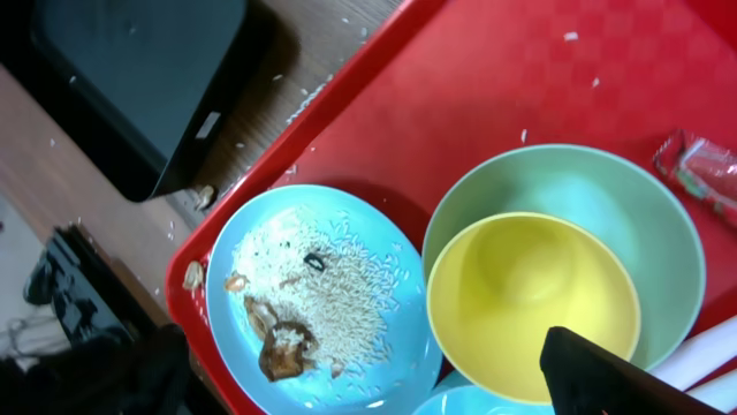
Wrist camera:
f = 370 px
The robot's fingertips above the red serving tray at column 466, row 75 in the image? No.
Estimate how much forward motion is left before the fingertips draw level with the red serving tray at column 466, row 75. 16.5 centimeters from the fingertips.
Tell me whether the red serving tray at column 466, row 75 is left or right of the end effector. Confirmed: right.
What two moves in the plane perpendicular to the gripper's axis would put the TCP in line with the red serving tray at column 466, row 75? Move 6.0 centimeters right and 5.0 centimeters up.
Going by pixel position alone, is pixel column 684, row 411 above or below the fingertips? In the camera image, pixel column 684, row 411 is below the fingertips.
